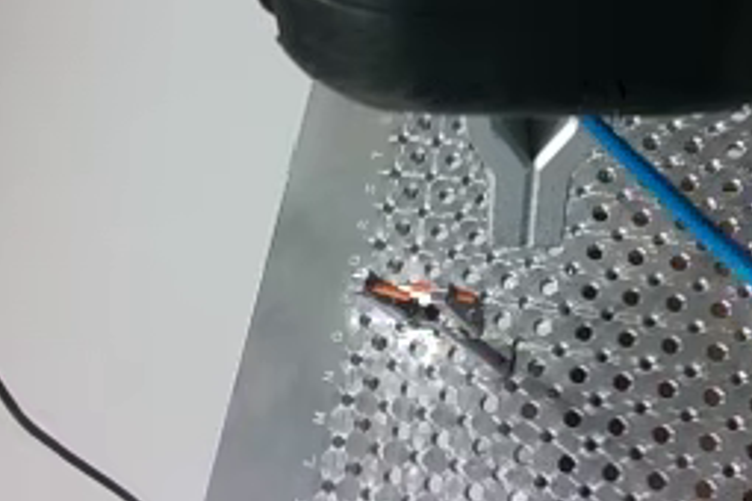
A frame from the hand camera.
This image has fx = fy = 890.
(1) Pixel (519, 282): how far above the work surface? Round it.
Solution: 0.00 metres
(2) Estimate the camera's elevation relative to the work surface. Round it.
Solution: 0.43 metres
